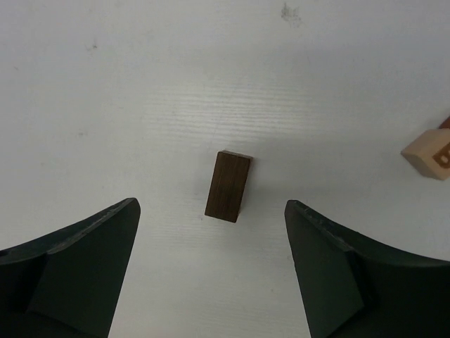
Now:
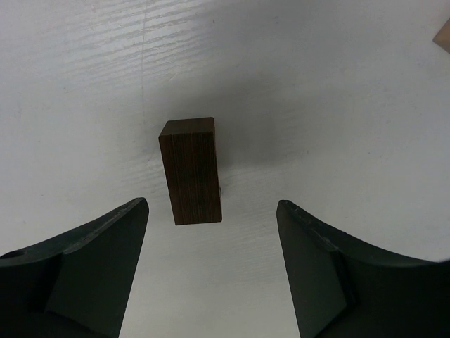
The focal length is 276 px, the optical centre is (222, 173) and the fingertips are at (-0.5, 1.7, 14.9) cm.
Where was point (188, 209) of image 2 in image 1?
[217, 204]
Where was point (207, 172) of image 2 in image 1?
[239, 183]
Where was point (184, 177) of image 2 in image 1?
[223, 182]
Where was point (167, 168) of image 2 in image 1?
[215, 173]
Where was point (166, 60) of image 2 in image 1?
[236, 116]
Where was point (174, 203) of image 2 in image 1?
[209, 198]
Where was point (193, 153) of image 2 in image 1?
[234, 168]
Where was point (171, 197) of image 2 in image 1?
[209, 193]
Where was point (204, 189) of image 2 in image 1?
[232, 194]
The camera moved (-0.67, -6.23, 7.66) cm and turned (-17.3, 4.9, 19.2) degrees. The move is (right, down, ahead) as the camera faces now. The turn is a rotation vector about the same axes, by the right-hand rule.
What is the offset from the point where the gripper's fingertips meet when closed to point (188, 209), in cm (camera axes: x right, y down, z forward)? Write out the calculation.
Match in image 1: (217, 204)
Lens distortion: small
Corrected for the turn = (217, 204) rotated by (17.3, -4.9, -19.2) degrees = (190, 125)
Disparity in y = 125 - 209 = -84 px
Pixels from centre = 125 - 173 = -48 px
Depth = (focal length * move down - pixels from centre * move ahead) / disparity = (276 * (-6.23) - (-48) * 7.66) / (-84) = (-1719.48 - (-367.68)) / (-84) = -1351.8 / (-84) = 16.1 cm
Right of the camera = (x - centre x) * depth / focal length = (188 - 222) * 16.1 / 276 = -2.0 cm
Down from the camera = (y - centre y) * depth / focal length = (209 - 173) * 16.1 / 276 = 2.1 cm
Offset = (right, down, depth) - fingertips = (-2.0, 2.1, 16.1) - (-0.5, 1.7, 14.9) = (-1.5, 0.4, 1.2) cm
Is that point where the fingertips would close? maybe
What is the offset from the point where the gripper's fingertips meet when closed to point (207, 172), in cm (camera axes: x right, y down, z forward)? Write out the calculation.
Match in image 1: (239, 183)
Lens distortion: small
Corrected for the turn = (239, 183) rotated by (17.3, -4.9, -19.2) degrees = (204, 97)
Disparity in y = 97 - 172 = -75 px
Pixels from centre = 97 - 173 = -76 px
Depth = (focal length * move down - pixels from centre * move ahead) / disparity = (276 * (-6.23) - (-76) * 7.66) / (-75) = (-1719.48 - (-582.16)) / (-75) = -1137.32 / (-75) = 15.2 cm
Right of the camera = (x - centre x) * depth / focal length = (207 - 222) * 15.2 / 276 = -0.8 cm
Down from the camera = (y - centre y) * depth / focal length = (172 - 173) * 15.2 / 276 = -0.1 cm
Offset = (right, down, depth) - fingertips = (-0.8, -0.1, 15.2) - (-0.5, 1.7, 14.9) = (-0.3, -1.8, 0.3) cm
Is that point where the fingertips would close? no
